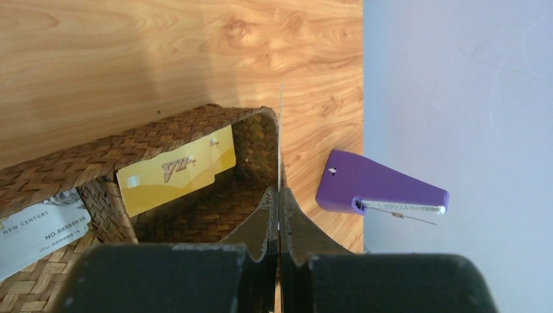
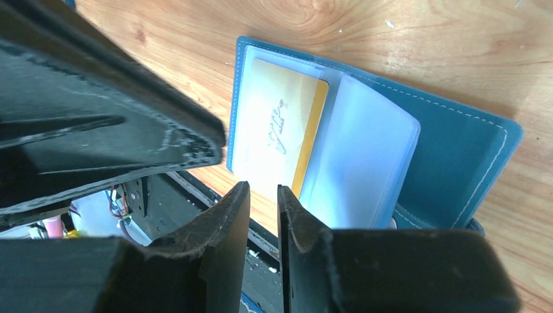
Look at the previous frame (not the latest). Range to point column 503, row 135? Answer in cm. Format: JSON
{"estimate_cm": 53.5}
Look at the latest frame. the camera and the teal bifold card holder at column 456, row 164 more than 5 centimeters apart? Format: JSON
{"estimate": true}
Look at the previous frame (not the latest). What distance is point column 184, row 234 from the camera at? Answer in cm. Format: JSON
{"estimate_cm": 24.8}
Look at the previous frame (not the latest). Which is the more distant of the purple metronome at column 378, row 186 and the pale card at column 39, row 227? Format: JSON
{"estimate": "purple metronome"}
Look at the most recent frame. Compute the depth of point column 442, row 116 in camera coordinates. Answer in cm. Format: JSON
{"estimate_cm": 10.9}
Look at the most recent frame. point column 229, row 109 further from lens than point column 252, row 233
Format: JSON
{"estimate": false}
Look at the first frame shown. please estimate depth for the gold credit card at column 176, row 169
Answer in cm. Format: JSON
{"estimate_cm": 23.9}
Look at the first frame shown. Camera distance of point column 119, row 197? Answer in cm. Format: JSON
{"estimate_cm": 15.9}
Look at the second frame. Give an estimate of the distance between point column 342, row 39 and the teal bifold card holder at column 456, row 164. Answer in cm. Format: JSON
{"estimate_cm": 8.1}
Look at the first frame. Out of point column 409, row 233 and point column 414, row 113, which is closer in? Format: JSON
{"estimate": "point column 414, row 113"}
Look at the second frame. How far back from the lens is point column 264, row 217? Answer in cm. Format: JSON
{"estimate_cm": 22.5}
